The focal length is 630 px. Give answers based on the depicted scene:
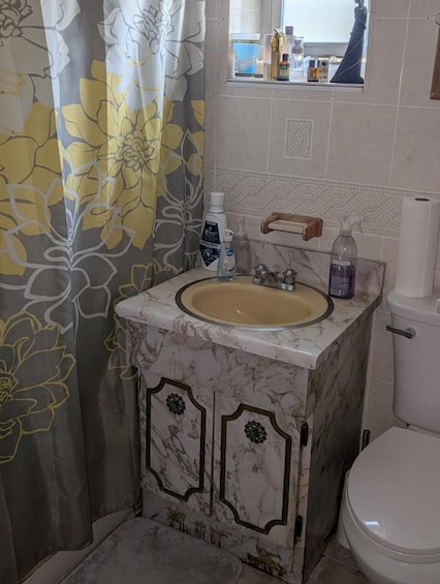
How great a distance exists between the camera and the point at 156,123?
6.06 feet

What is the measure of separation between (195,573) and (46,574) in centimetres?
43

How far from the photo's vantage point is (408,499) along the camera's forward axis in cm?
154

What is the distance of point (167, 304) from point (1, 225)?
0.54m

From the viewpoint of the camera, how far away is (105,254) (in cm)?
178

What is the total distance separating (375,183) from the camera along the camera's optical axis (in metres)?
1.85

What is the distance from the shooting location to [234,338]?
162 cm

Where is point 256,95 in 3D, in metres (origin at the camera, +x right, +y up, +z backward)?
(0.12, 0.62, -1.97)

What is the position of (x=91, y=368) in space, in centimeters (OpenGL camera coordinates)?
(-37, -22, -183)

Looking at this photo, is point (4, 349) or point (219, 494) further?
point (219, 494)

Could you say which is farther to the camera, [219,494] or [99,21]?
[219,494]

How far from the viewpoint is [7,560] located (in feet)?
5.36

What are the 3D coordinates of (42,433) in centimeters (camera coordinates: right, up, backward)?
(-46, -36, -166)

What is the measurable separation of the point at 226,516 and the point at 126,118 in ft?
3.91

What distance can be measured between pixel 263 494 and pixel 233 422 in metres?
0.23

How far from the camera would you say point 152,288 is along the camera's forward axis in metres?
1.94

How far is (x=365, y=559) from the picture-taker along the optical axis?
1493mm

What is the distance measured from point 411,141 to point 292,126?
1.21ft

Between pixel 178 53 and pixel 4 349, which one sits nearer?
pixel 4 349

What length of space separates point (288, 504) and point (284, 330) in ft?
1.66

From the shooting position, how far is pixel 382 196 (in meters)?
1.85
